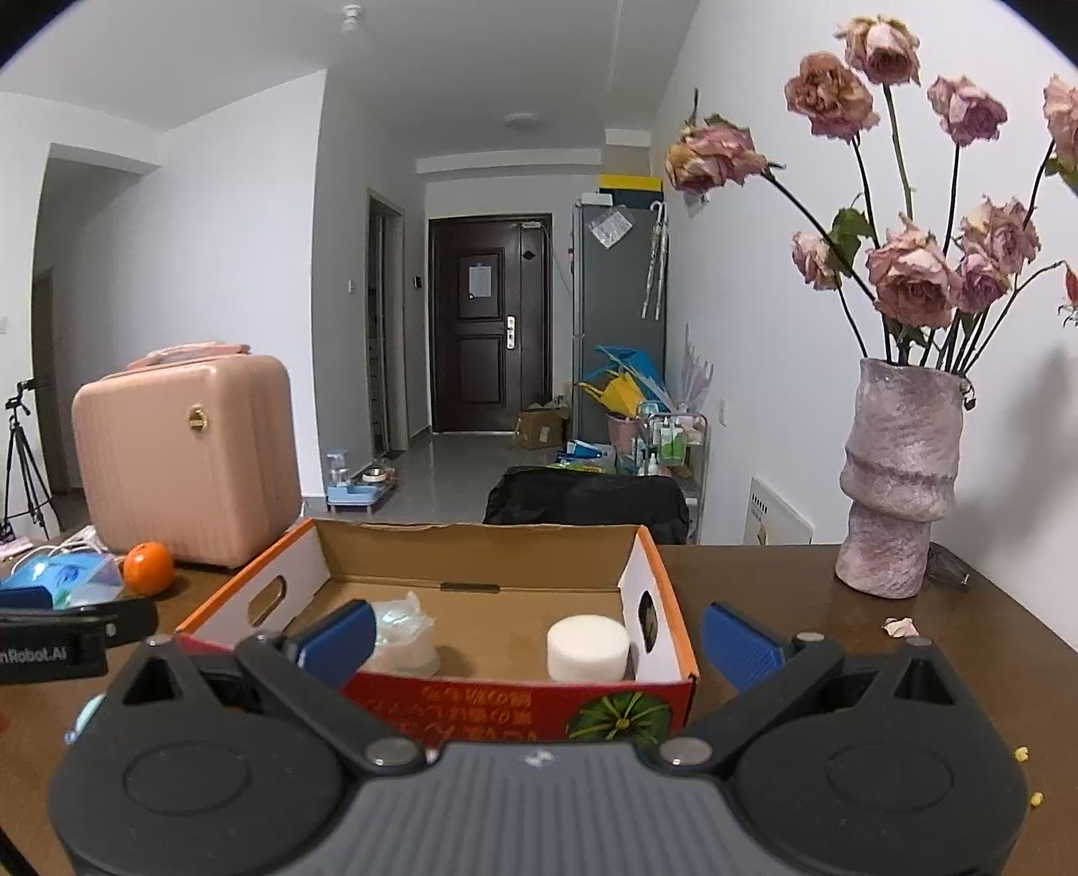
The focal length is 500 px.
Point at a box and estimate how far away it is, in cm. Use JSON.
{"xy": [492, 588], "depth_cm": 48.7}
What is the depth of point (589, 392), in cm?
285.5
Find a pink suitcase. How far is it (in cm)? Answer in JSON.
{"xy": [185, 442], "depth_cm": 44.2}
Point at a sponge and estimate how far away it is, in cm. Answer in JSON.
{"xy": [585, 646], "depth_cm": 34.4}
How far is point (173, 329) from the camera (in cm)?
251.1
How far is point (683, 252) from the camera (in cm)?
230.4
